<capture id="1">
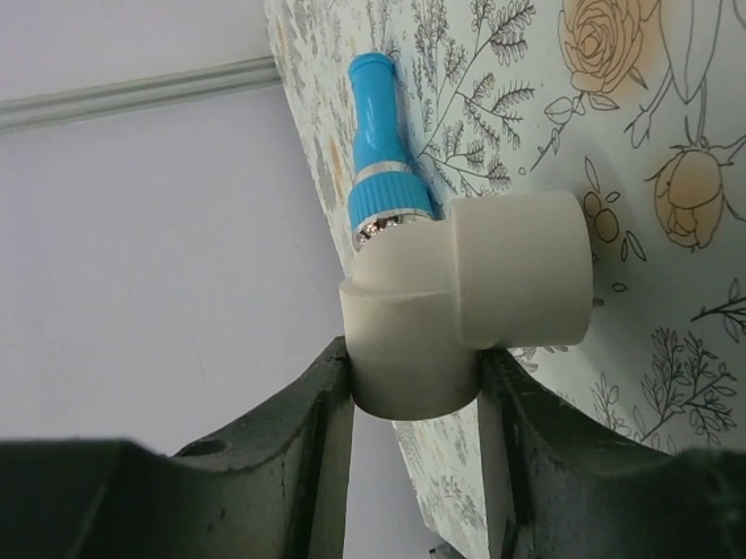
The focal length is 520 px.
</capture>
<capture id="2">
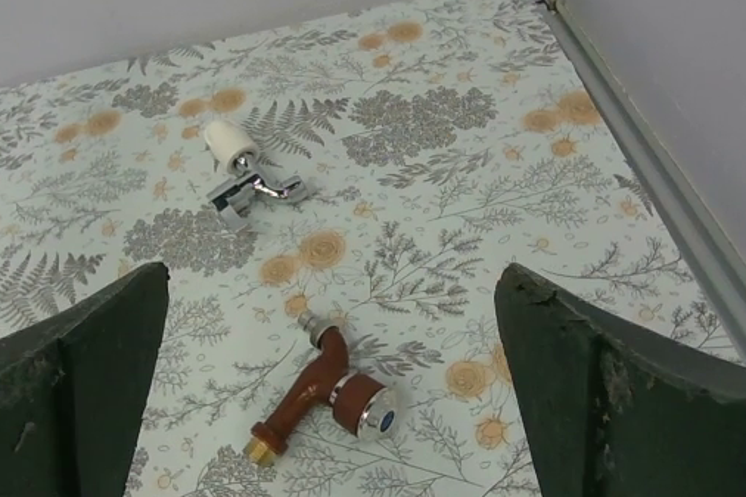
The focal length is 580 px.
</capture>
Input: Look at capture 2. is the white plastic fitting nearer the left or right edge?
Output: left
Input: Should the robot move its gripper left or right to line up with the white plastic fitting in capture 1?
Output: right
